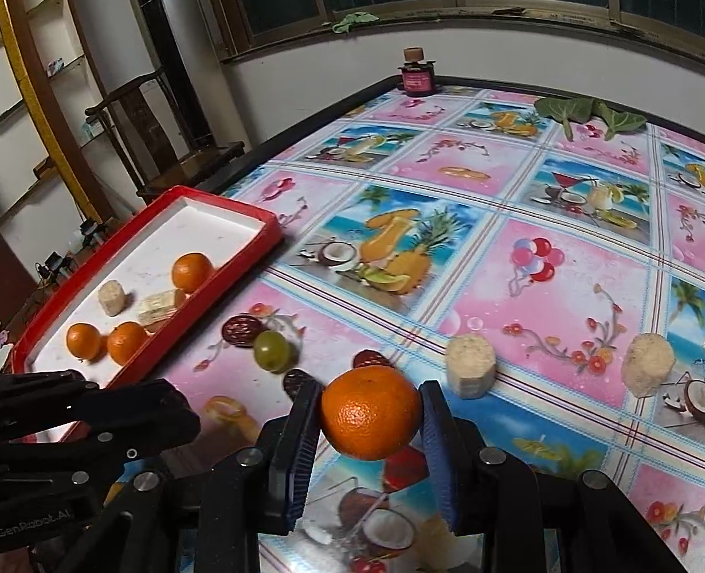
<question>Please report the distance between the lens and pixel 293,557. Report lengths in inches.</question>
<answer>5.2</answer>
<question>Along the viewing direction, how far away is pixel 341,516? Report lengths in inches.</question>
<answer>5.7</answer>
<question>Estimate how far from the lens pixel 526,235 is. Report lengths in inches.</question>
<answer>9.9</answer>
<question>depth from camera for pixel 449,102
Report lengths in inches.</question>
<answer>20.0</answer>
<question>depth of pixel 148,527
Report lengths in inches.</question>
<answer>2.0</answer>
